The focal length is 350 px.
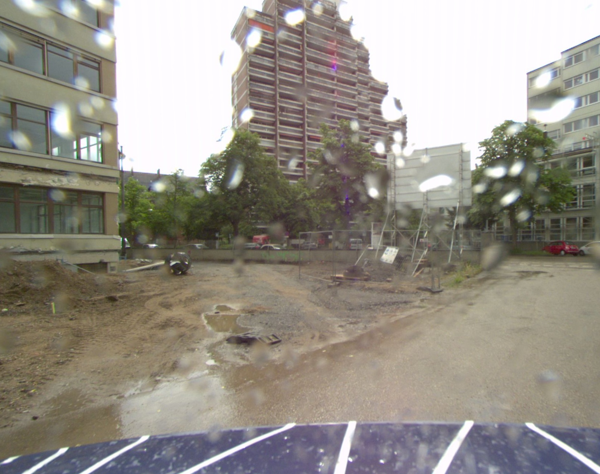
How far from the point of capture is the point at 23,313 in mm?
9424

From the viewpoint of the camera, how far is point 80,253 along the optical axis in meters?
21.9

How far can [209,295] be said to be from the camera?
12.2 meters

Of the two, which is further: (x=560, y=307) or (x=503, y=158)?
(x=503, y=158)

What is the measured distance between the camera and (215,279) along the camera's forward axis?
17049mm

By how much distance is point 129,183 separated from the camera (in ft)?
162

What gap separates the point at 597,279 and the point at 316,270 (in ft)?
42.4

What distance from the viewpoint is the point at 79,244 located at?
21.9m

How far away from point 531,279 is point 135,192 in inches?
1828

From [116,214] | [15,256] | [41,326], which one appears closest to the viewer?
[41,326]

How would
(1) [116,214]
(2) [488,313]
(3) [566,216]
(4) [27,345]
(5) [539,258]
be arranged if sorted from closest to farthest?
1. (4) [27,345]
2. (2) [488,313]
3. (1) [116,214]
4. (5) [539,258]
5. (3) [566,216]

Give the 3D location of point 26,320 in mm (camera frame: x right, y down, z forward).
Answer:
(-5831, 1859, 8571)

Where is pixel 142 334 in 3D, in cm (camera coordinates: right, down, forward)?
(-285, 185, 696)

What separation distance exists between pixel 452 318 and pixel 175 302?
8128mm

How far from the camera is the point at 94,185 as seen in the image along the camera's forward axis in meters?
22.5

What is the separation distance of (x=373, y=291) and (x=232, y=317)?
4.63 metres

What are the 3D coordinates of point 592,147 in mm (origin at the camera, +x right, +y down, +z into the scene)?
(32850, -10034, 34241)

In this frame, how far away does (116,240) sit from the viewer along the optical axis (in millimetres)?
23315

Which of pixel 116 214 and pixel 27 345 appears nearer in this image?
pixel 27 345

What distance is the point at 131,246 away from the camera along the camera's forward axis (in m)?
48.9

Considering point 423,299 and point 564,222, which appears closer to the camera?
point 423,299

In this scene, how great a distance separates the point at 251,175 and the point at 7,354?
1141 inches

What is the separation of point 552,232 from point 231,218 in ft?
124
